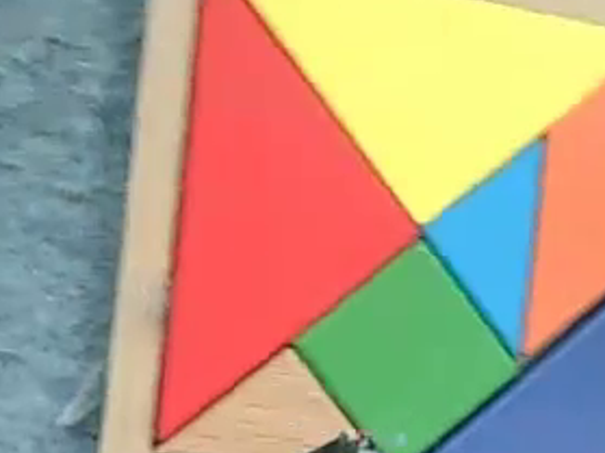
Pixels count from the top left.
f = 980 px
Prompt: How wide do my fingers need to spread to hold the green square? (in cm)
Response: I'd estimate 3.4 cm.

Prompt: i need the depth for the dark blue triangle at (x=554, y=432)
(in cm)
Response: Close to 21.3 cm.

